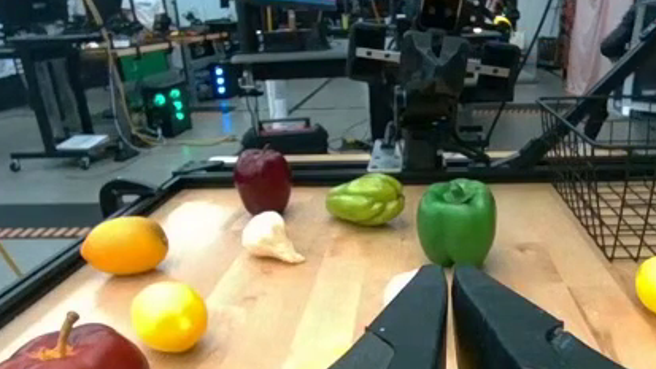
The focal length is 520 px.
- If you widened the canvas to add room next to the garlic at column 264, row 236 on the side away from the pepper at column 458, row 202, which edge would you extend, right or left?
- Left
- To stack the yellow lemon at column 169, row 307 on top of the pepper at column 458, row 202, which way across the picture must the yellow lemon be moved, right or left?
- Right
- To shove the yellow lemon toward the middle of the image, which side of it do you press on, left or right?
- Left
